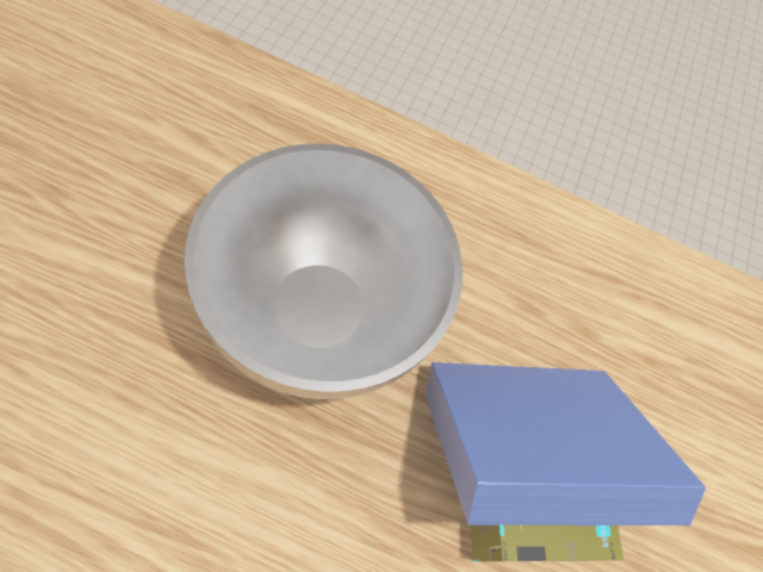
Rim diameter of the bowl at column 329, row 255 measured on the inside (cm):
12.7
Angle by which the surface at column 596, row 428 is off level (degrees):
42
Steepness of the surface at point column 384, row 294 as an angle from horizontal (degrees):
35
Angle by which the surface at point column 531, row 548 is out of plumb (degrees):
90
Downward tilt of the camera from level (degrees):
63
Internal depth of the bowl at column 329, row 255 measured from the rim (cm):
6.3
